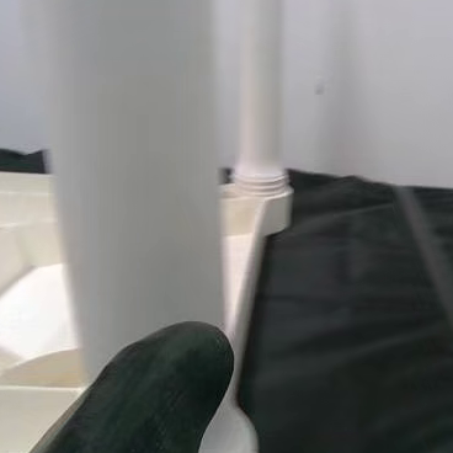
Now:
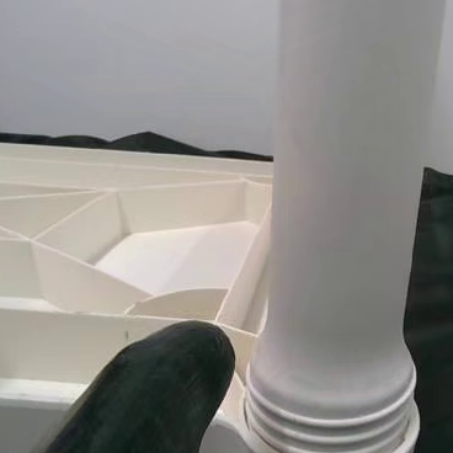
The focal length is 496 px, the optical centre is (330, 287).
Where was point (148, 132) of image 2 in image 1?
hidden
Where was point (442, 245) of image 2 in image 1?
[355, 263]
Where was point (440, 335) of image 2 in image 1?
[334, 365]
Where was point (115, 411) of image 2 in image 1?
on the gripper
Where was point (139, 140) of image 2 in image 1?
hidden
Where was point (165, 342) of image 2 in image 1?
on the gripper
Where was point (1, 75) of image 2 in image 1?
out of view
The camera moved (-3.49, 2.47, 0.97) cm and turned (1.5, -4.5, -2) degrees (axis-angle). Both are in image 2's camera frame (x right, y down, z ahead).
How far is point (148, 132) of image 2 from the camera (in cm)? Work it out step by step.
In image 1: hidden, so can't triangulate
Estimated depth ≈ 51.7 cm
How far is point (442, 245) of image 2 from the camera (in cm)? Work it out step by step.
In image 1: (355, 263)
Lens distortion: small
Without the rotation = (355, 263) rotated by (-1.5, 4.5, 2) degrees = (395, 277)
Shift in x = 395 − 442 = -47 px
Pixels from centre = 395 − 330 = 65 px
Depth = (focal length × move right − pixels from centre × move ahead) / shift = (496 × (-3.49) − 65 × 0.97) / (-47) = (-1731.04 − 63.05) / (-47) = -1794.09 / (-47) = 38.2 cm
